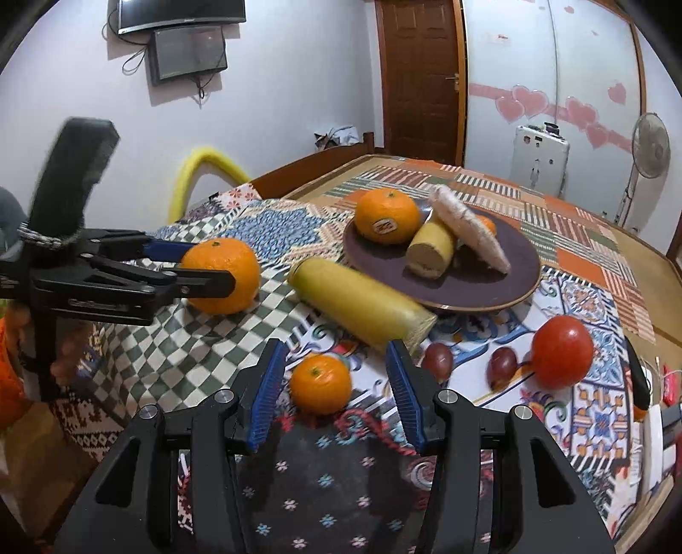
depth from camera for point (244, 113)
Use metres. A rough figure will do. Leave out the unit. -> 1.22
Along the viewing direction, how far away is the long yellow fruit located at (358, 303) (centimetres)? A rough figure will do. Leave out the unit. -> 16
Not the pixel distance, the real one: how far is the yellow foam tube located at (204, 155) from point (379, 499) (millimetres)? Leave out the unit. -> 1417
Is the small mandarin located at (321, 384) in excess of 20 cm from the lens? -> No.
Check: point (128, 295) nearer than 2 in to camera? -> No.
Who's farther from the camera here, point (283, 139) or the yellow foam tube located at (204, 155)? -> point (283, 139)
